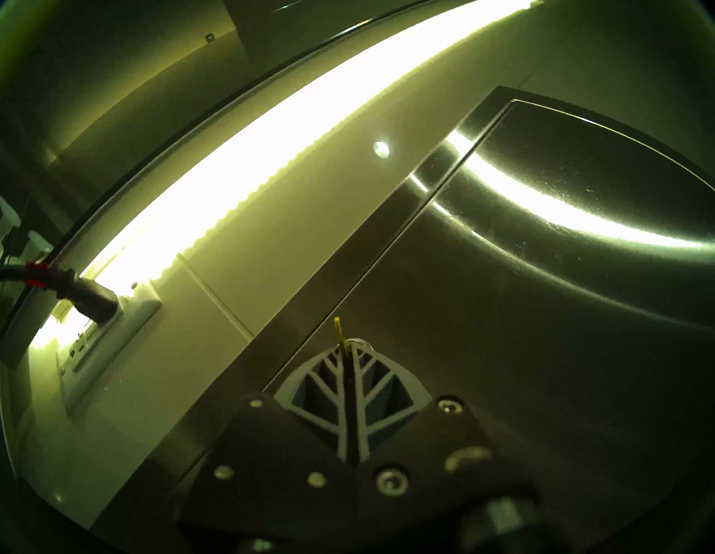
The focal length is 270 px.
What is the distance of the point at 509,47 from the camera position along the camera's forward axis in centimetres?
29.9

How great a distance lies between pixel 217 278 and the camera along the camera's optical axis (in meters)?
0.19

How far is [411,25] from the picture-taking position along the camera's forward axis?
296mm

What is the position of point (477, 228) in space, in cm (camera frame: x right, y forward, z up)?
(6.9, 14.6, 2.6)

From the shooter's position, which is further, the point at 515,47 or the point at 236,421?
the point at 515,47

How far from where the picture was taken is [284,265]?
179 mm

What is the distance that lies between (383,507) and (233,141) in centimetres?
26.5

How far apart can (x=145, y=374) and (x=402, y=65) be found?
1.343 feet

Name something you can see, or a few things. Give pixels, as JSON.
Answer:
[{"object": "key", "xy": [338, 328]}]

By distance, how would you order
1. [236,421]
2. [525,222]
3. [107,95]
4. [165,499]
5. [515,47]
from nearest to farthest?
[236,421] → [165,499] → [525,222] → [515,47] → [107,95]

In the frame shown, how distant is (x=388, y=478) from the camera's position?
0.163 ft

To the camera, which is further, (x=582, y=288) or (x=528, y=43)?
(x=528, y=43)

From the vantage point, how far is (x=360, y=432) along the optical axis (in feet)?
0.22

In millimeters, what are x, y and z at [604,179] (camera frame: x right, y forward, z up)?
(155, 139, 59)

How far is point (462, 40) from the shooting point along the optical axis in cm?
33.9

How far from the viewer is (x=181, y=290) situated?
0.19 meters

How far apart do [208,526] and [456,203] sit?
176 millimetres
